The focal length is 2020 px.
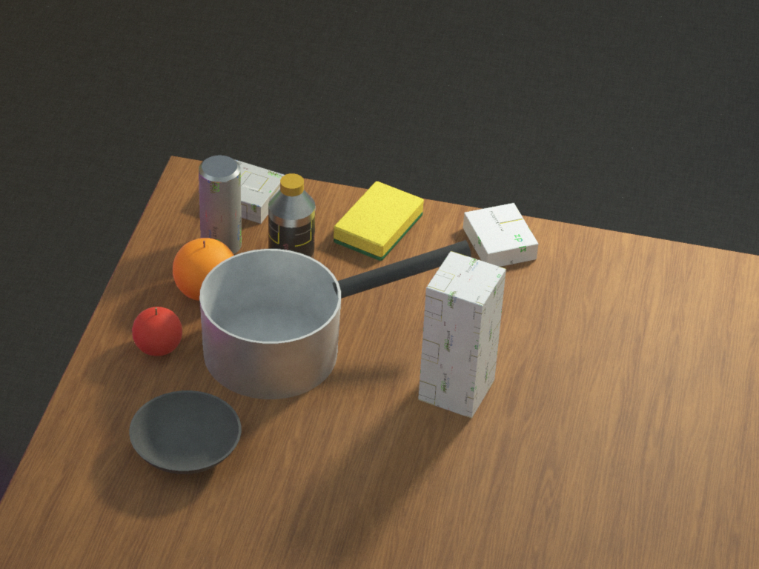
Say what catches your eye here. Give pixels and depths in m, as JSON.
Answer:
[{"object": "sponge", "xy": [378, 221], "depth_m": 2.644}, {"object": "pot", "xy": [284, 312], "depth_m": 2.541}]

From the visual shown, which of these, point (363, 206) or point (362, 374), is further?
point (363, 206)

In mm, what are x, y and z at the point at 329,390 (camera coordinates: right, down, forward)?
(-61, 128, 2446)

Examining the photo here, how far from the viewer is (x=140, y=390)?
243.4 centimetres

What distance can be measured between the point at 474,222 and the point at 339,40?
1.58m

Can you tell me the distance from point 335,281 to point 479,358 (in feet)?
0.70

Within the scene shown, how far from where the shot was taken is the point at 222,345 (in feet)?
7.86

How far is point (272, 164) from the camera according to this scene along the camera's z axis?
384.3cm

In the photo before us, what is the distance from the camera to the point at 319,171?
383.1 cm

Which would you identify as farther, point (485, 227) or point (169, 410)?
point (485, 227)

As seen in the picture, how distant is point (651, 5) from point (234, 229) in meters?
1.94

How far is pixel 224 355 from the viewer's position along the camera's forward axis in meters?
2.41

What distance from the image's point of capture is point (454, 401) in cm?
241.2

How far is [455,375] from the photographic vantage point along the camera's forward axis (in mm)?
2385

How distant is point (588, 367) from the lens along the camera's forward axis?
249.2 cm

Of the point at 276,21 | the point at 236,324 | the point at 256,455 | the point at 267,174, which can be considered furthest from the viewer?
the point at 276,21

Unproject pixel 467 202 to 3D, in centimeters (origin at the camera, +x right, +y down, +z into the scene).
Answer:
(16.4, -15.3, 377.8)

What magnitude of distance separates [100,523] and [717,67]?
2233 millimetres
